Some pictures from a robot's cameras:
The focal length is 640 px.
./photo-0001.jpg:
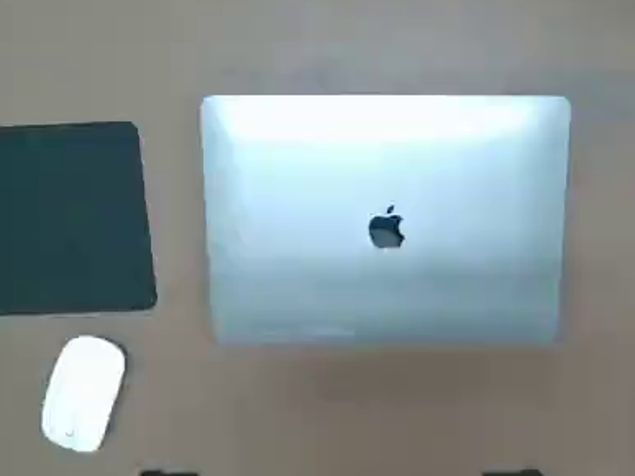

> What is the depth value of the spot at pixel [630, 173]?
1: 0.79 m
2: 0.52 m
2
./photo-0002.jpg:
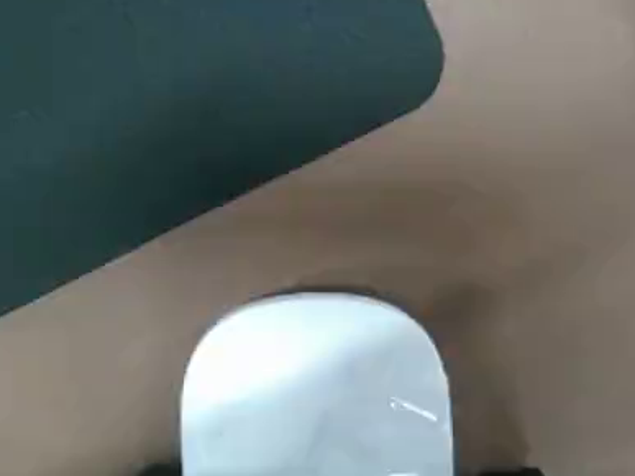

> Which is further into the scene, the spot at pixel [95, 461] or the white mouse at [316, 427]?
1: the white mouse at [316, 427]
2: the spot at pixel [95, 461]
2
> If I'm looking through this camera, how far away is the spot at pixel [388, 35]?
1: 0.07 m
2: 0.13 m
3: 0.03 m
2
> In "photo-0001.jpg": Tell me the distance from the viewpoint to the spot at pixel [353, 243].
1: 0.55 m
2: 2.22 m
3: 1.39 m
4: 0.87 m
1
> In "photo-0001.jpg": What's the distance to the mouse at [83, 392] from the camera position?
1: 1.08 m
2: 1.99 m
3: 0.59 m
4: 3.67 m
3
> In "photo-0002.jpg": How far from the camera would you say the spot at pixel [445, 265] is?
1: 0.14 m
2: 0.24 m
1
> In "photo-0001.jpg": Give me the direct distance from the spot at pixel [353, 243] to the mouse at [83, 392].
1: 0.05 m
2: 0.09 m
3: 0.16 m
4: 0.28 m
4
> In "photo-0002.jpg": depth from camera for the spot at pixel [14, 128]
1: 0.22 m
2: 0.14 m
2
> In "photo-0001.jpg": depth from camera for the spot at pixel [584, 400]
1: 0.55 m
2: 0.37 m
1
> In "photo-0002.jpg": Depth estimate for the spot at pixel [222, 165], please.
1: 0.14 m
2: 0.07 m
1
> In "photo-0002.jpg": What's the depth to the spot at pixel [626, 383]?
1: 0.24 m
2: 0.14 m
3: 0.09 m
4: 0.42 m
2
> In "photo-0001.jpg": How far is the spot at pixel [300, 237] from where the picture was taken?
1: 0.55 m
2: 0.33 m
1
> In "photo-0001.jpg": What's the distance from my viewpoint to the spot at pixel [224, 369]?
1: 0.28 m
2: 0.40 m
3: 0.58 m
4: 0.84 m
3
